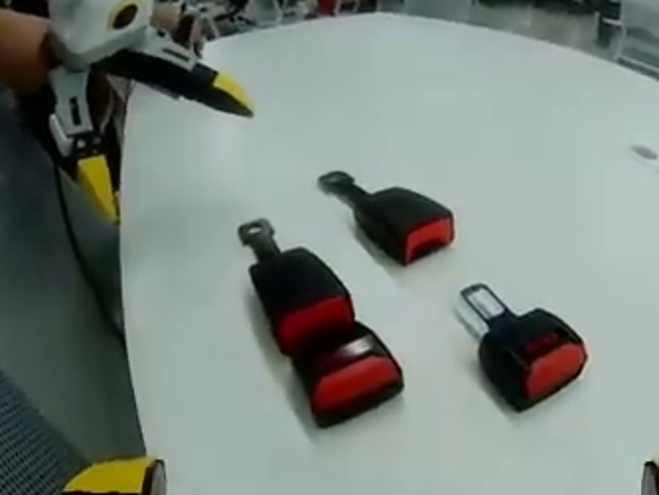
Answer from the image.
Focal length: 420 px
please estimate depth for the spot at (158, 56)
[A] 17.4 centimetres [B] 29.9 centimetres
Answer: [B]
What's the distance to the spot at (279, 233) from the camera position?
[A] 8.2 centimetres [B] 36.4 centimetres [C] 3.9 centimetres [D] 17.3 centimetres
Answer: [B]
Who's closer to the camera, the spot at (577, 405) or the spot at (379, 73)?
[A] the spot at (577, 405) [B] the spot at (379, 73)
Answer: [A]
What is the true 3D distance from the spot at (644, 141) to the spot at (158, 56)?
[A] 102.0 centimetres [B] 66.0 centimetres
Answer: [B]
What is the distance between the camera and the spot at (644, 141)?
[A] 50.8 centimetres [B] 36.1 centimetres [C] 71.6 centimetres
Answer: [A]
